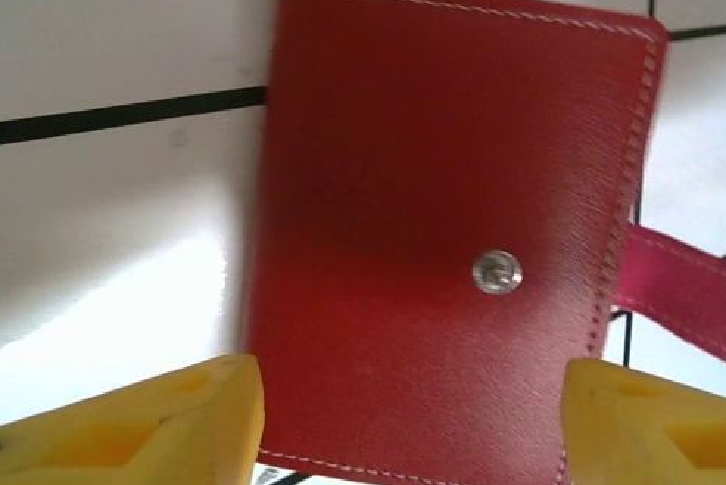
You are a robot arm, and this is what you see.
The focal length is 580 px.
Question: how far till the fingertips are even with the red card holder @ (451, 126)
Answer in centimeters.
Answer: 3.5

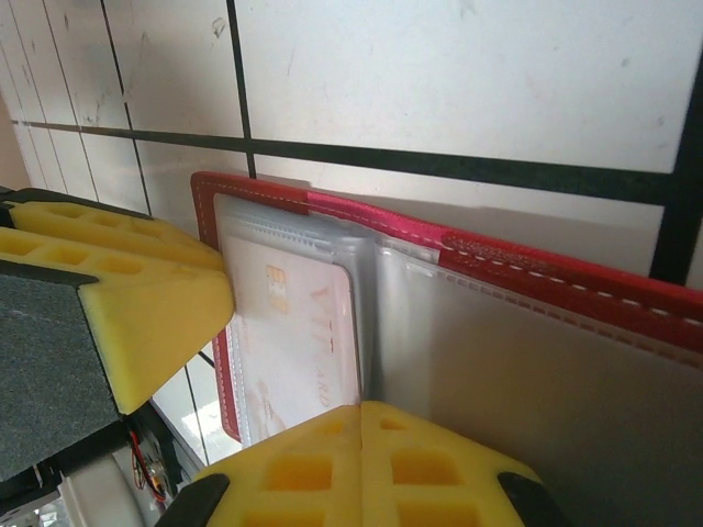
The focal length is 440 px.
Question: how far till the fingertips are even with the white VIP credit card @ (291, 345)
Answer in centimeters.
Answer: 2.3

